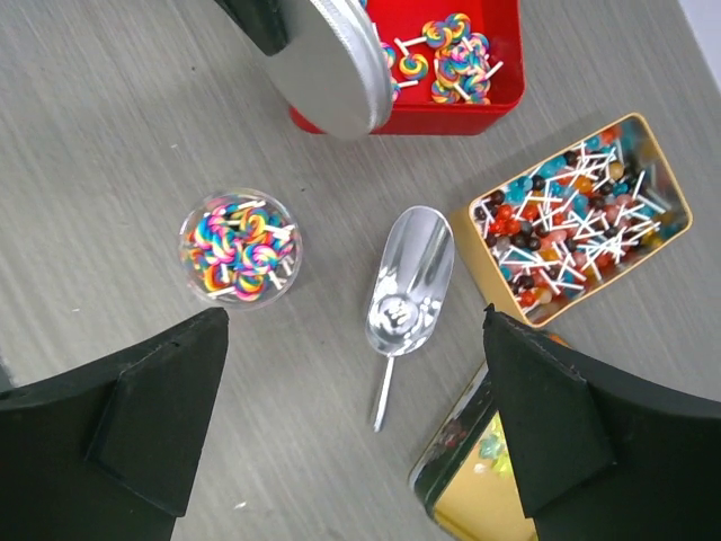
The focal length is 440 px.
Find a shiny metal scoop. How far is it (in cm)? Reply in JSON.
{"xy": [417, 264], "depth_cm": 32.8}
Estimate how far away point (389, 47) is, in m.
0.381
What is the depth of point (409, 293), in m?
0.330
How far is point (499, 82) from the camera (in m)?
0.381
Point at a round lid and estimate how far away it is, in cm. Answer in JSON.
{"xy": [329, 72], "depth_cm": 17.2}
